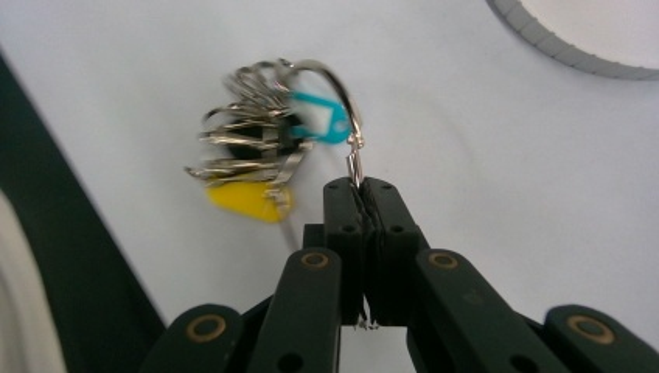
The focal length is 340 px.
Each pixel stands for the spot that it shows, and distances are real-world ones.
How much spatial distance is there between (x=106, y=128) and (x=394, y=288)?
190 millimetres

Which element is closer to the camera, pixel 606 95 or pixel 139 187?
pixel 606 95

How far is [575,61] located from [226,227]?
0.20 metres

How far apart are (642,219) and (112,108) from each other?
0.939ft

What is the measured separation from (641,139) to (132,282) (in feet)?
0.95

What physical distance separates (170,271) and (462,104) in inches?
7.31

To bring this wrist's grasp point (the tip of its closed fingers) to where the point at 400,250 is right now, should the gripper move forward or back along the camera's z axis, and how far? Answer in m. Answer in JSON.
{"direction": "back", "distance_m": 0.032}

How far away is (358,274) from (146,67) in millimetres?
174

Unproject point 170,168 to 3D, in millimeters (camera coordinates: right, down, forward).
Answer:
(-90, -10, 190)

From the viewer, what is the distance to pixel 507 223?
17.4cm

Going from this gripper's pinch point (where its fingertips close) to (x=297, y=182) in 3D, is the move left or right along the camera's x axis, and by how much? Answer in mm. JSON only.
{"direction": "left", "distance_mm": 26}

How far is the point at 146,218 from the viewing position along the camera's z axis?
0.19 metres

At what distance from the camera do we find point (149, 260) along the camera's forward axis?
0.20 m

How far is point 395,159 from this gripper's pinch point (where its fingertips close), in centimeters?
7.3

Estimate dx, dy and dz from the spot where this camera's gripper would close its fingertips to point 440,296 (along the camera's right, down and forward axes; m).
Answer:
(0.012, 0.014, -0.051)

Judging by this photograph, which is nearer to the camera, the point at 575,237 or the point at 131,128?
the point at 575,237

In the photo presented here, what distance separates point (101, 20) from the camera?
0.19m

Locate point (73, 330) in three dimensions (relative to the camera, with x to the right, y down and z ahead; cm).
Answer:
(-20.1, 11.4, 26.4)

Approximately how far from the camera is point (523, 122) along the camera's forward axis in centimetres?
16.8

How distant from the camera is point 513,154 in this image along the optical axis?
170mm

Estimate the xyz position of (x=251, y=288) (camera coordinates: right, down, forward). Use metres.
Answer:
(-0.044, 0.058, 0.191)

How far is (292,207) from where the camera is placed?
0.18 m

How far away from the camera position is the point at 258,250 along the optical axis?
189 millimetres

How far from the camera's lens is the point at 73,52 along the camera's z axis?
190 mm

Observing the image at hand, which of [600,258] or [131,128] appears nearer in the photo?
[600,258]
